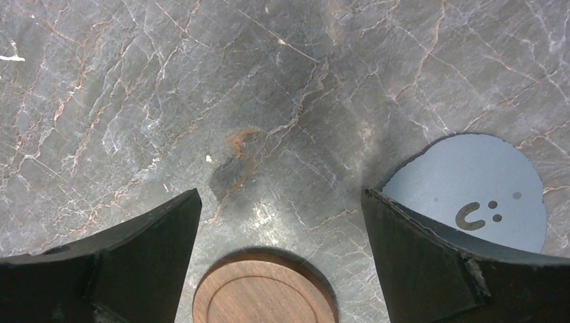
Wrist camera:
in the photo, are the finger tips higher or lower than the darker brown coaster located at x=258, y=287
higher

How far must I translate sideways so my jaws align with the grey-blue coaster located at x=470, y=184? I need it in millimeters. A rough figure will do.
95 to the right

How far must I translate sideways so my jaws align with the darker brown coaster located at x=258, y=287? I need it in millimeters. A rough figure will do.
13 to the left

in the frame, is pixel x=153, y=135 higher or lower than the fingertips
higher

